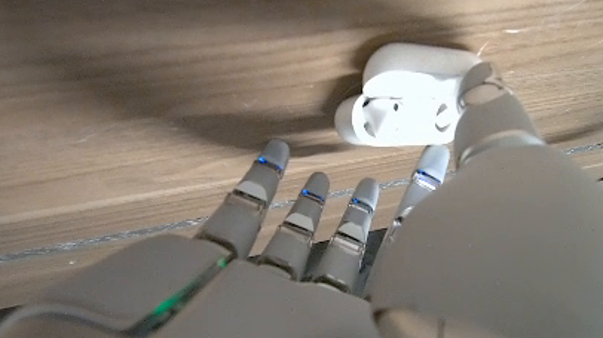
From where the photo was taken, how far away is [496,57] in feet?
0.48

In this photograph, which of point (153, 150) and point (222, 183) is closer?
point (153, 150)

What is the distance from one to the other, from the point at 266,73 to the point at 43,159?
11.0cm

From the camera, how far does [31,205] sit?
211mm

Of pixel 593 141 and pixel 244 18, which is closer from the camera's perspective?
pixel 244 18

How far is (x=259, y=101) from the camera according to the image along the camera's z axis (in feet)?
0.50

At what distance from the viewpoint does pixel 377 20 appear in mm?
118

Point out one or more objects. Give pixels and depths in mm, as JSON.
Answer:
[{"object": "case", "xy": [407, 95], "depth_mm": 130}]

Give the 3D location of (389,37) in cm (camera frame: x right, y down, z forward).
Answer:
(3.4, -4.5, 12.8)

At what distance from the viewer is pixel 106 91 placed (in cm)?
13.3

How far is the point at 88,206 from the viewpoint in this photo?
0.747ft

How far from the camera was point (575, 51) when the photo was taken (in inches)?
6.07

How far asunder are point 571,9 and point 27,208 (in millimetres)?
289

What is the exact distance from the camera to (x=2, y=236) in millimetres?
250

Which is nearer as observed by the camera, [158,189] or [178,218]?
[158,189]

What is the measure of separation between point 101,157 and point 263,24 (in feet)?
0.36

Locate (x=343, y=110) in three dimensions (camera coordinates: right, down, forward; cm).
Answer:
(1.9, -2.3, 14.7)

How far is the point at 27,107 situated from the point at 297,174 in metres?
0.14
